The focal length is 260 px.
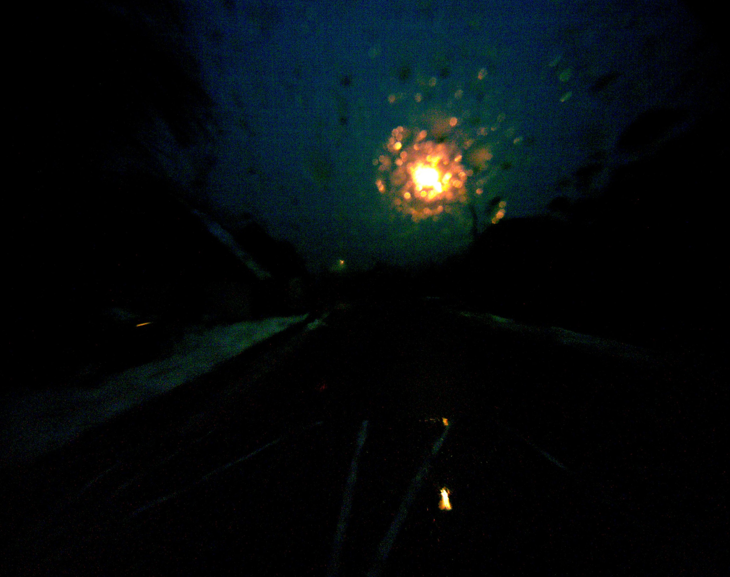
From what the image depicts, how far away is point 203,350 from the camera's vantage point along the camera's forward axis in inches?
261

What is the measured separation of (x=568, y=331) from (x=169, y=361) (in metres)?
11.1

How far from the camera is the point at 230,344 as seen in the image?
743 cm

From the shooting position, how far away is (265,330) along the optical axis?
9.81m

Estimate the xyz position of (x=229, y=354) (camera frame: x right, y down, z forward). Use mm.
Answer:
(-3295, 1507, 6148)

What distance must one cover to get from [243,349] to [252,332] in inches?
126

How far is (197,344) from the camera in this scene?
25.8 ft

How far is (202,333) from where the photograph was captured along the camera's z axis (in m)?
10.7

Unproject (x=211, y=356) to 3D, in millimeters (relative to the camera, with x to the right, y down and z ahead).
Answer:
(-3663, 1530, 6070)

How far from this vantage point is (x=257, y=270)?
1593cm

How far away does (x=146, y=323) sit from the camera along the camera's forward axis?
202 inches

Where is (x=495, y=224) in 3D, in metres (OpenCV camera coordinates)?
(18.39, -9.56, 36.61)

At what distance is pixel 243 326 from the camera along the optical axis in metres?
12.9

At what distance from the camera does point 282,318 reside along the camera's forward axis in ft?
55.3

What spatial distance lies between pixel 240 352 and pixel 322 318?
886 cm
